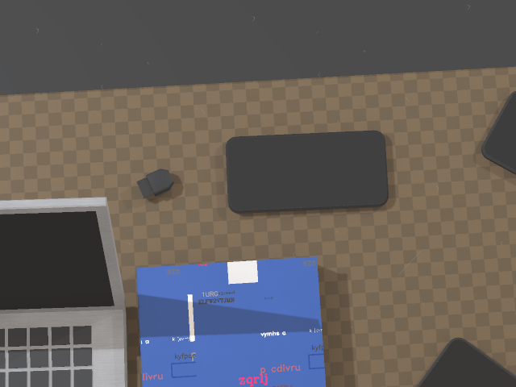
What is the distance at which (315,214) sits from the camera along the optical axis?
1519mm

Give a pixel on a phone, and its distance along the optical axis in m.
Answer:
(306,172), 1.518 m

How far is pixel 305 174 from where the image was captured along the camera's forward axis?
151.7 cm

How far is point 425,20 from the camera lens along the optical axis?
7.916ft

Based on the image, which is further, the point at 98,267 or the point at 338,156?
the point at 338,156

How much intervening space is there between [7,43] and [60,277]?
3.391 feet

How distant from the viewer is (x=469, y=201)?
1522 millimetres

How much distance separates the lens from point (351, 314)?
4.934ft

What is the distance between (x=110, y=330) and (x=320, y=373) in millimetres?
188

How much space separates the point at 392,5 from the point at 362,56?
0.087 m

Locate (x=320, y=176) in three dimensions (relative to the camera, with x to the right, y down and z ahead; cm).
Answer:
(5.6, -1.5, 151.7)

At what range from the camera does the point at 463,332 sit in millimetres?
1501

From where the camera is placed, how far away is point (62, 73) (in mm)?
2396

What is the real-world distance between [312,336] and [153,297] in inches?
5.62

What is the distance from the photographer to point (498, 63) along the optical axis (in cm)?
240.2

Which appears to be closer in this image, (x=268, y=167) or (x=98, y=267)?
(x=98, y=267)

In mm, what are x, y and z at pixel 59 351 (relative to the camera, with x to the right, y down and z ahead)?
(-174, 138, 1484)

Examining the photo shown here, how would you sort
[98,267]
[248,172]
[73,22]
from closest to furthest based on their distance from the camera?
[98,267], [248,172], [73,22]
